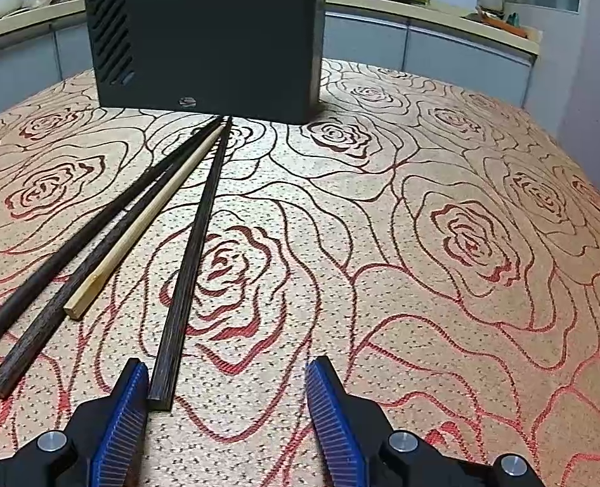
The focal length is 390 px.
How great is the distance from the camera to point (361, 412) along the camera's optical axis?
93 mm

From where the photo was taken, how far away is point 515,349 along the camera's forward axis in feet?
0.50

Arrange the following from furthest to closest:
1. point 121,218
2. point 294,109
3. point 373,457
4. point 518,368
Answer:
point 294,109
point 121,218
point 518,368
point 373,457

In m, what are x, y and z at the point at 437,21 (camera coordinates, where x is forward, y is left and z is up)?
(0.929, -0.413, 0.624)

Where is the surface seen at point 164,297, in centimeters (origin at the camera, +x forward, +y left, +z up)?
(15.1, 5.5, -2.2)

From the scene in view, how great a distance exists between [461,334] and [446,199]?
11.4 centimetres

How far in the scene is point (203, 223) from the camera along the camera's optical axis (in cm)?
19.0

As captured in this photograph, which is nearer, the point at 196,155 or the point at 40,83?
the point at 196,155

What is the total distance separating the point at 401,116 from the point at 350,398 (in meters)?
0.33

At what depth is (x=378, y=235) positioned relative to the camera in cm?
20.2

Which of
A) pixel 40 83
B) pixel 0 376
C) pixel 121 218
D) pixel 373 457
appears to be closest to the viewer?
pixel 373 457

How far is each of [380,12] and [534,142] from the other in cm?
77.6

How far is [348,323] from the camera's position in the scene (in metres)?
0.15

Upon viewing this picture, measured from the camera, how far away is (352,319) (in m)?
0.15

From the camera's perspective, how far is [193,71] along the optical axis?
0.990 feet

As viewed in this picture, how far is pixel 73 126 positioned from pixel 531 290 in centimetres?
36.6

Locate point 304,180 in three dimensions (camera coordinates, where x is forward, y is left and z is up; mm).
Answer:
(240, -3, 39)

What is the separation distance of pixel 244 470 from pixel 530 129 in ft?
1.69

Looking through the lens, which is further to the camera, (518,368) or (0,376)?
(518,368)

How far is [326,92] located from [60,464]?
411 millimetres

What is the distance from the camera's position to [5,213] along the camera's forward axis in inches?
7.32

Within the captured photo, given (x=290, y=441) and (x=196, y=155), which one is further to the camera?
(x=196, y=155)

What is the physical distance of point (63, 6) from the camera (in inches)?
27.51
